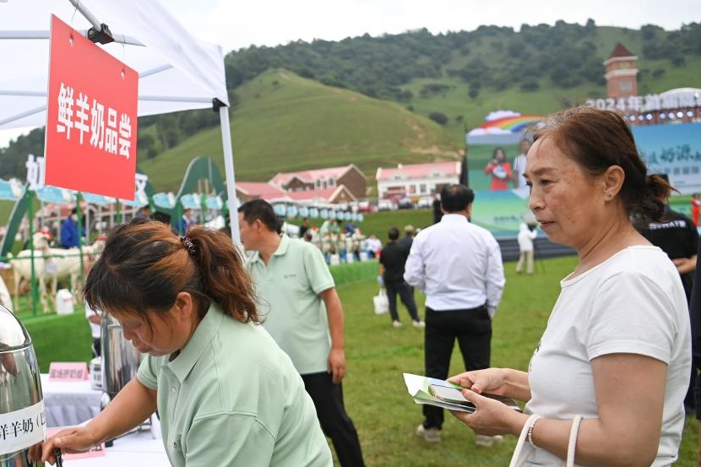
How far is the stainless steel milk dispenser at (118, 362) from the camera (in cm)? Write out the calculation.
Edges: (111, 317), (110, 400)
Real span ≈ 29.0 cm
Apparent span = √((111 − 110)² + (400 − 317)²) = 83 px
Focal length ≈ 610 px
Depth = focal length × real span ÷ apparent span = 610 × 29.0 ÷ 83 = 213.1 cm
